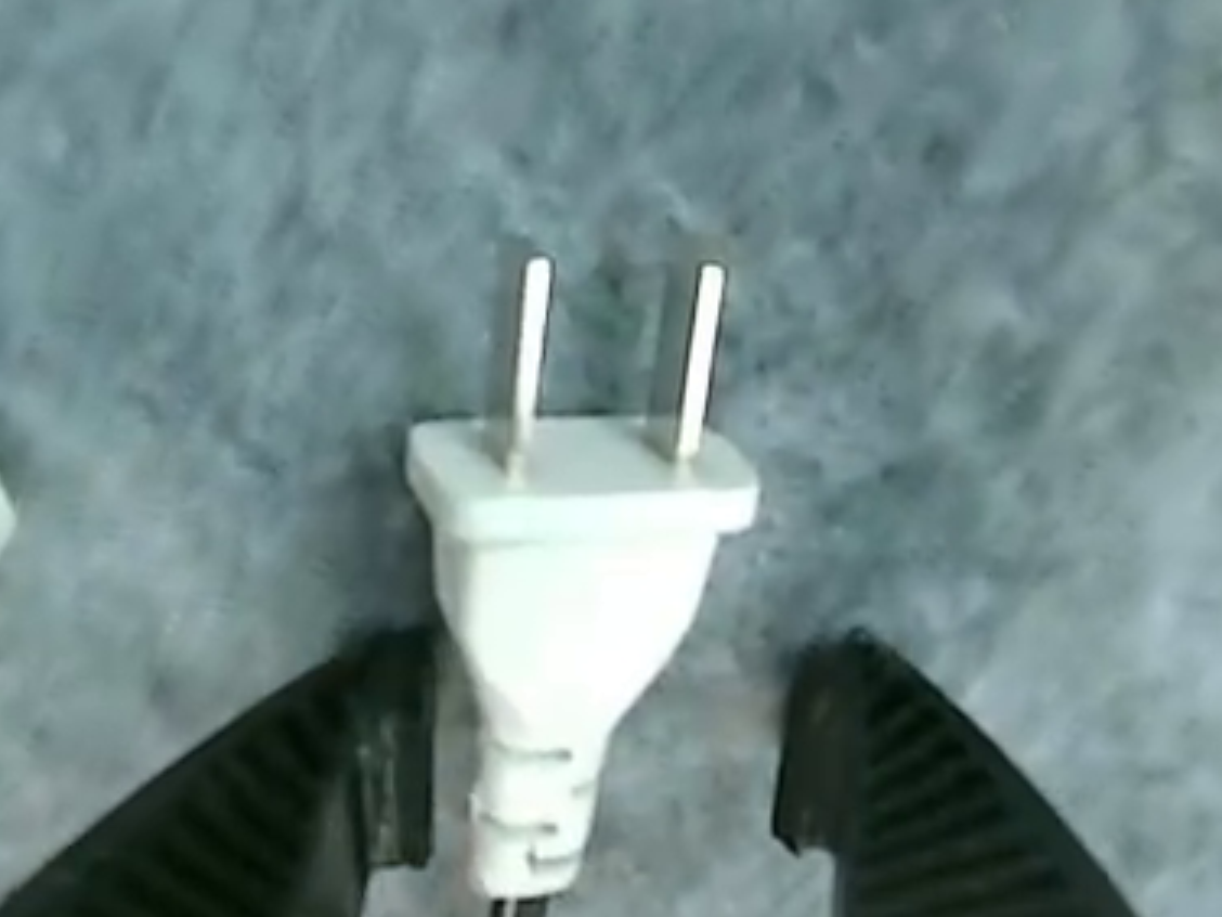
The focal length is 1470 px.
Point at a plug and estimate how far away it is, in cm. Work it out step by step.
Pixel: (576, 528)
Edge pixels: (438, 591), (717, 548)
Size in the image = √((717 − 438)² + (591 − 548)²) = 282 px
True size ≈ 2.3 cm
Distance from the camera = focal length × true size / size in the image = 1470 × 2.3 / 282 = 12.0 cm
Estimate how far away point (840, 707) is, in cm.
11.8
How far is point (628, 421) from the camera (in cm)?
13.0
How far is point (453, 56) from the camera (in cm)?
12.0
